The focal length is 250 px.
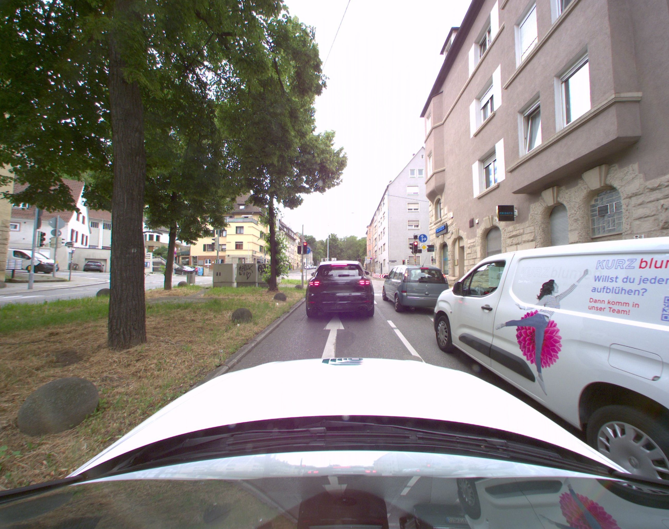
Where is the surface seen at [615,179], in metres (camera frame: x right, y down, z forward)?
(6.82, -2.04, 6.18)

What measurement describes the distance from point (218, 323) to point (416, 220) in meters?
36.3

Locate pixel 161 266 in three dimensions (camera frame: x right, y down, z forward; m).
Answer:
(-32.10, 0.57, 45.26)

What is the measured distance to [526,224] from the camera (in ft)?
30.5

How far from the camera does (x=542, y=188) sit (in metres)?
8.48

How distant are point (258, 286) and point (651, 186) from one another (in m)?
13.4

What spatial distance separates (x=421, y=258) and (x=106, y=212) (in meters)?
36.5

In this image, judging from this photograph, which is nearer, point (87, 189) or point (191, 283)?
point (87, 189)

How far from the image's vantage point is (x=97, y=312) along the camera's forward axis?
565 cm

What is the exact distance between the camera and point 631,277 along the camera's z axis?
1763mm

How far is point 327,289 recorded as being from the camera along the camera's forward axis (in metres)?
6.81

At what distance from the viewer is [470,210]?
13462 mm

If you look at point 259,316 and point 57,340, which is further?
point 259,316

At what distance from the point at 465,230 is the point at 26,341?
52.0 ft

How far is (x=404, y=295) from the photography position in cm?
801

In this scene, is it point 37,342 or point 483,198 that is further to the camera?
point 483,198

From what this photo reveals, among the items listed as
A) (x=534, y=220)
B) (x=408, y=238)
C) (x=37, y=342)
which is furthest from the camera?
(x=408, y=238)

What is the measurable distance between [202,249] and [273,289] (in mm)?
48017

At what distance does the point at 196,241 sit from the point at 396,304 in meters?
9.03

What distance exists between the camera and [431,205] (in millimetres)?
19476

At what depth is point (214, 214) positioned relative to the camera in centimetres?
1205

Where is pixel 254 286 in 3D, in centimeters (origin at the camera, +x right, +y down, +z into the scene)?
(-406, 108, 1194)

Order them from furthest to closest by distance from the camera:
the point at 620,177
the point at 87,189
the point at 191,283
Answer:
1. the point at 191,283
2. the point at 620,177
3. the point at 87,189
